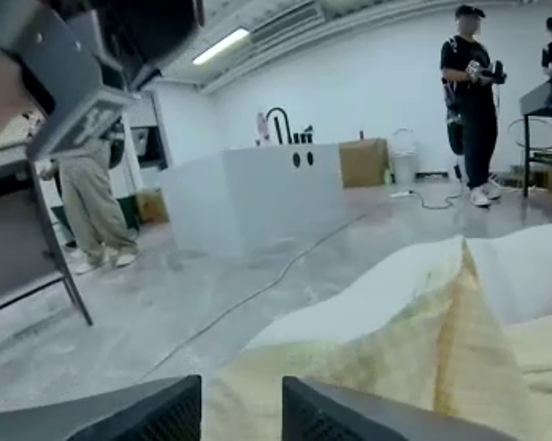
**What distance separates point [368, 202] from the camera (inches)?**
It's about 89.7 inches away.

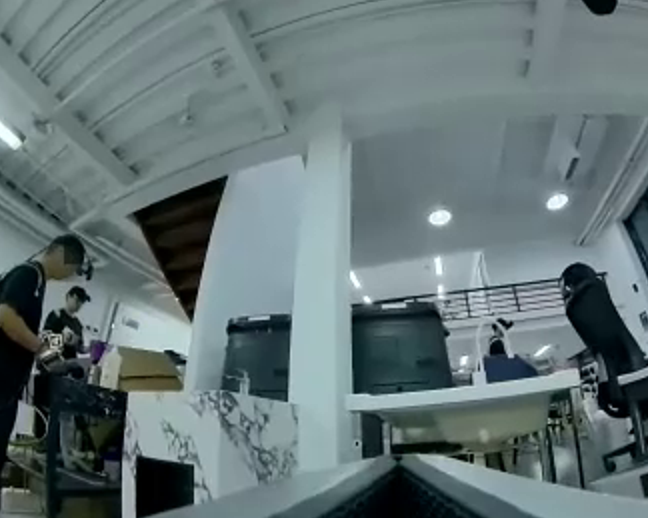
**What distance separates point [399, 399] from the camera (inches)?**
It's about 31.0 inches away.

